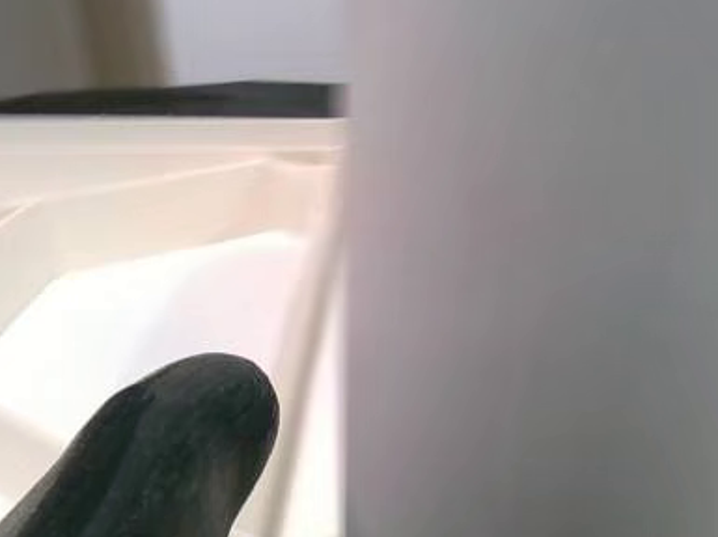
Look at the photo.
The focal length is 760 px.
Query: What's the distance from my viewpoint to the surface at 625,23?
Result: ~3.8cm
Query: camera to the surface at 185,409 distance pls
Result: ~7.6cm
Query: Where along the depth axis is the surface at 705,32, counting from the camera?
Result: ~3.8cm
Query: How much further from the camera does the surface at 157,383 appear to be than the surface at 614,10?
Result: ~4.4cm
